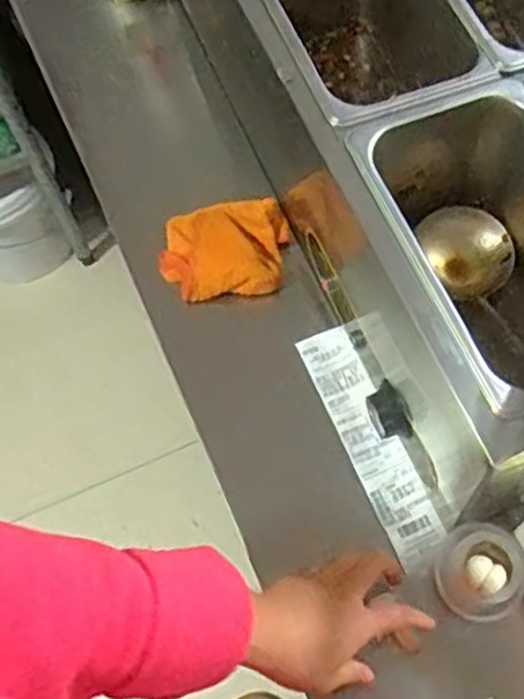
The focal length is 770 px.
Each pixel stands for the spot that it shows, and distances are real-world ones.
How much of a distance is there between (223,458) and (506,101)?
81.9cm

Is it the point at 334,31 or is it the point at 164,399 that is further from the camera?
the point at 164,399

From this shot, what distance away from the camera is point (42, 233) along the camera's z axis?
5.625 feet

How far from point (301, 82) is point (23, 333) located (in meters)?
1.469

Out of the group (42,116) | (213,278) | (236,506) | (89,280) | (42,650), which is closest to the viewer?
(42,650)

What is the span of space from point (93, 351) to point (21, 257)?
0.333m

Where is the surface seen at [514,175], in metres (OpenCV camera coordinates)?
(0.229, -0.159, 0.674)

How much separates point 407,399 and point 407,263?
15.4 centimetres

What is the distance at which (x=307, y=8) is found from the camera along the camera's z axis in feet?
2.588

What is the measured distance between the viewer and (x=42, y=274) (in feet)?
6.032

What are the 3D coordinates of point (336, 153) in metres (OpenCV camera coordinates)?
(0.060, -0.157, 0.611)

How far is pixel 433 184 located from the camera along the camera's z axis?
678 mm

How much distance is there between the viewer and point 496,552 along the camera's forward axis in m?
0.610

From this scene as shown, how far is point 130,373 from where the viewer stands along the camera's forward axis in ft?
6.764

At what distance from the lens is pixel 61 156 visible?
1.610 m

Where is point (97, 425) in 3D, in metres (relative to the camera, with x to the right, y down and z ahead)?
(-0.424, 0.199, 2.119)

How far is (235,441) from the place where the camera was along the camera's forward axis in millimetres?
1283

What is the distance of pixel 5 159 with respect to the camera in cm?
149.3

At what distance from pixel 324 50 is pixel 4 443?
156.9 centimetres

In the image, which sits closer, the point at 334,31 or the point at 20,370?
the point at 334,31

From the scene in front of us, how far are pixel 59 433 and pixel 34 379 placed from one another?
17.5cm

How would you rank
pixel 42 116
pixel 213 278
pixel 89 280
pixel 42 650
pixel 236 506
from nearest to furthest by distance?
pixel 42 650 < pixel 213 278 < pixel 236 506 < pixel 42 116 < pixel 89 280

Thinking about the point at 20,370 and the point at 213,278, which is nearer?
the point at 213,278
